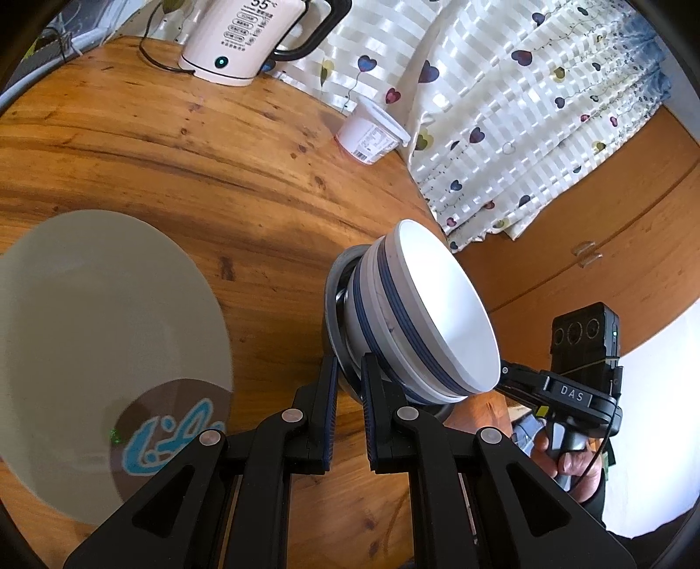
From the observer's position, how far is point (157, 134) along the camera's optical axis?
17.3 cm

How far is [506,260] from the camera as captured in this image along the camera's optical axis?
0.96m

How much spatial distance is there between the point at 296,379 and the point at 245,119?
0.31 m

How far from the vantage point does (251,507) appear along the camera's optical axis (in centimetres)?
4.3

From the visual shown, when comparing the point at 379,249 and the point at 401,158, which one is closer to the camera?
the point at 379,249

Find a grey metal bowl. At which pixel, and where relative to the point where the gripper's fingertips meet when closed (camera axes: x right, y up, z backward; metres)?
[337, 298], offset (-0.005, 0.032, -0.008)

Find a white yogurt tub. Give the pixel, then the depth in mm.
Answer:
(372, 135), 379 mm

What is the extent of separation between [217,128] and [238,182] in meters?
0.09

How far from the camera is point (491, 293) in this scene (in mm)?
1006

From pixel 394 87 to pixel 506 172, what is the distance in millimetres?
525

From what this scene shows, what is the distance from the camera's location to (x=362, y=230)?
1.042 ft

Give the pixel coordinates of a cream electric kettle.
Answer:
(245,39)

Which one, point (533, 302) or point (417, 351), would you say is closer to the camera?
point (417, 351)

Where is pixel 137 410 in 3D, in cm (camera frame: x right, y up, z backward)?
(-9.1, -5.1, -8.2)

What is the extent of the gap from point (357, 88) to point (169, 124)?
0.52 m

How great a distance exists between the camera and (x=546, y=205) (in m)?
0.83

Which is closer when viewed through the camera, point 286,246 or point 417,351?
point 417,351

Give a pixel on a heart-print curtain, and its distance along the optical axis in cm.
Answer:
[525,109], 59.2 cm

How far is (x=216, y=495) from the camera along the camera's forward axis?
49mm

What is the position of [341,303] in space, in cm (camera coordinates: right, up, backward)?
(-0.4, -0.5, -13.8)

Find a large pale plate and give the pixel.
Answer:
(109,328)

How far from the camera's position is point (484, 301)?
1026mm
